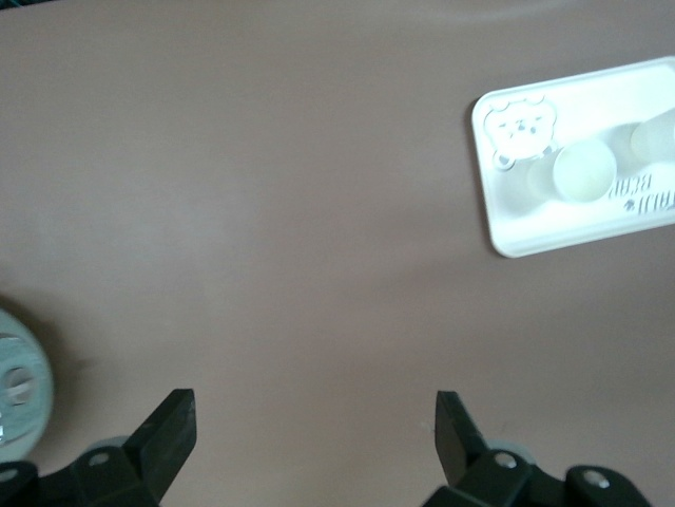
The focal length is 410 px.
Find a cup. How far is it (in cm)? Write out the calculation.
Pixel: (583, 171)
Edges: (561, 149), (585, 202)
Size in the image = √((585 − 561)² + (202 − 149)²) = 58 px
Real size ≈ 7.1 cm
Distance from the camera = focal length × real size / size in the image = 410 × 7.1 / 58 = 50.2 cm
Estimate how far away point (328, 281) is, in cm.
55.3
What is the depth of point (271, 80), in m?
0.525
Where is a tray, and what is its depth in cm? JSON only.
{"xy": [548, 238], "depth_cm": 56.4}
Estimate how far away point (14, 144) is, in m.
0.513
